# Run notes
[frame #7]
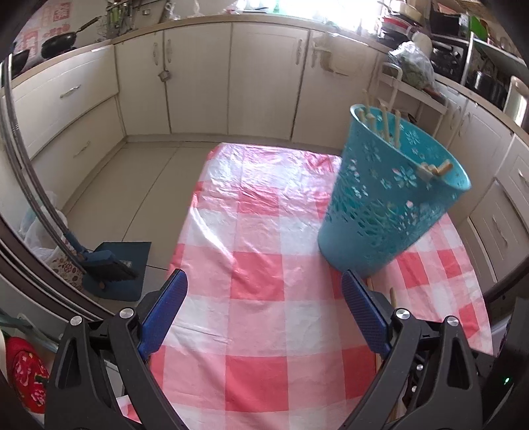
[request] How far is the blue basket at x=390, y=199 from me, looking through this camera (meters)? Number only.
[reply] 0.123
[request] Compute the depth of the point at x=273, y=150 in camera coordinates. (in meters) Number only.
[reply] 0.366
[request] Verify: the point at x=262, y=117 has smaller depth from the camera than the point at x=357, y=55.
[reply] nope
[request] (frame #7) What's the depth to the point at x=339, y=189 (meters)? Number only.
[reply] 0.175
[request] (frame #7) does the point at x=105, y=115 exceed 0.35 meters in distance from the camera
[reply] yep
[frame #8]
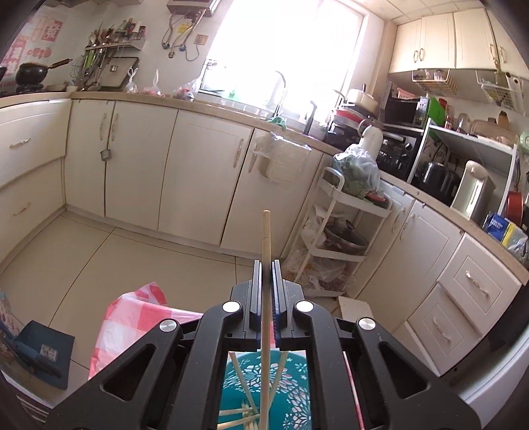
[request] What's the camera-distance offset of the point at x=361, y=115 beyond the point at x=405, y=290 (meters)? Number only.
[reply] 0.375
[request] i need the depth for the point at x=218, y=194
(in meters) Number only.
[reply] 0.983
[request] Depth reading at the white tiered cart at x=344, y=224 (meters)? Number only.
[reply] 1.026
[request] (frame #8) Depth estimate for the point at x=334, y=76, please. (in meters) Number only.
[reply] 1.286
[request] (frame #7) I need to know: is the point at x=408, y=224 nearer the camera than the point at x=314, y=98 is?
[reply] yep
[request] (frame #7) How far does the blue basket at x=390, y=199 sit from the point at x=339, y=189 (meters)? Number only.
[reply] 0.057
